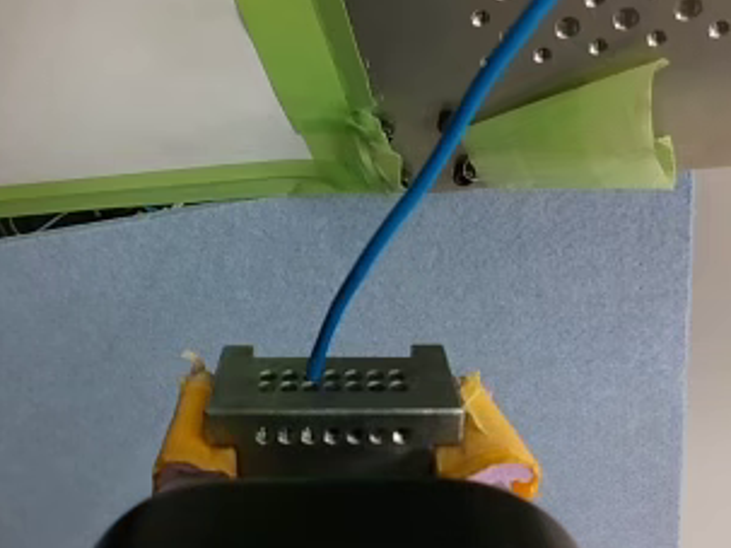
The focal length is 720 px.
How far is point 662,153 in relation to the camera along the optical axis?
1.040ft

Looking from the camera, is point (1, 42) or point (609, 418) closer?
point (1, 42)

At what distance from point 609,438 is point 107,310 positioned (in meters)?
0.346

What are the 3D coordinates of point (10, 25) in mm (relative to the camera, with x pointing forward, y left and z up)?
(332, 164, 115)

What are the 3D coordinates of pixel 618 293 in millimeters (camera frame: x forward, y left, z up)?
(424, -143, -11)

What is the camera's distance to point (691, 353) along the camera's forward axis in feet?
1.720

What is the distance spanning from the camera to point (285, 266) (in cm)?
43.0

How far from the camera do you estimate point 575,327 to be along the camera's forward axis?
0.444 meters

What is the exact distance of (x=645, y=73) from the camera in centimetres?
28.7

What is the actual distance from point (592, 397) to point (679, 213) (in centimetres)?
14.6

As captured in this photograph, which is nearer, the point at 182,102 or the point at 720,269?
the point at 182,102

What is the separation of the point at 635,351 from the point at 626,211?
0.343 feet

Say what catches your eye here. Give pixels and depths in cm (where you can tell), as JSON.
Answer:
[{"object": "blue cable", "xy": [372, 247]}, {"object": "perforated table", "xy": [652, 39], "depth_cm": 28.2}, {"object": "blue-grey board", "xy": [104, 389], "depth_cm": 50.5}]

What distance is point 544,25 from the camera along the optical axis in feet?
0.928

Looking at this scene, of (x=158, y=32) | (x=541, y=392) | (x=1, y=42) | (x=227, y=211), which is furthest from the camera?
(x=541, y=392)

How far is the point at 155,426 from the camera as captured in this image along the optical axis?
0.525 m

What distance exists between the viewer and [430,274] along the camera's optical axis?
0.428 metres

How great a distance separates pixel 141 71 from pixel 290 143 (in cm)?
7.8
